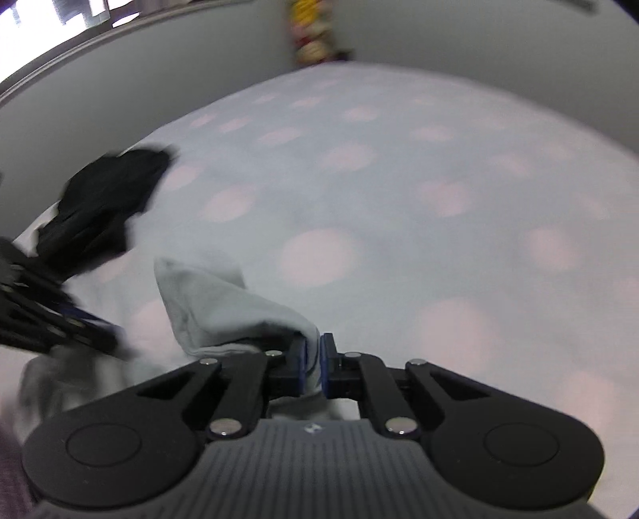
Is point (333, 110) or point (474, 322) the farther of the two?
point (333, 110)

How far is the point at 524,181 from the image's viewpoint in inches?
13.81

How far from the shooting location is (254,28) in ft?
4.458

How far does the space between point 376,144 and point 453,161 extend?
125 mm

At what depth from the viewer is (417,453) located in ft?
0.161

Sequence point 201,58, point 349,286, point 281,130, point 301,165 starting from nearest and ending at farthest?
point 349,286 < point 301,165 < point 281,130 < point 201,58

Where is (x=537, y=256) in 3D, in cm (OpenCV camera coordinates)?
(24.5, -1.2, 26.1)

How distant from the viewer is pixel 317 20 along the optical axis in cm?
139.7

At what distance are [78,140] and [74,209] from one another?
3.532 feet

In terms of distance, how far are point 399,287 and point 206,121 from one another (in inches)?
24.85

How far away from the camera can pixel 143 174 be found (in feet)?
1.409

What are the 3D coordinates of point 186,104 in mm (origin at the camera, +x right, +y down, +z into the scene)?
(-695, -890, 1347)

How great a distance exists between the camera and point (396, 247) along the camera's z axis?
0.290m

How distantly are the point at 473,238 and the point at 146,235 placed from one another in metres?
0.401

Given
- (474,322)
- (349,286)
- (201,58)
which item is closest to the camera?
(474,322)

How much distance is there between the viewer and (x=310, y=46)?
1533 mm

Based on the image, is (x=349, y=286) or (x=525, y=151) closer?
(x=349, y=286)

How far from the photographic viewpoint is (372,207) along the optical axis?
0.334 m

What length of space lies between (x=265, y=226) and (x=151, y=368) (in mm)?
195

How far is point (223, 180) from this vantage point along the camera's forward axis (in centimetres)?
41.4

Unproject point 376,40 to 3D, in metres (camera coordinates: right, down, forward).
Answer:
(0.376, -1.388, 1.400)

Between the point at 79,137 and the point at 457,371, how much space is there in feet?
5.263

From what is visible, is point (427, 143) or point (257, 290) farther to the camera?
point (427, 143)
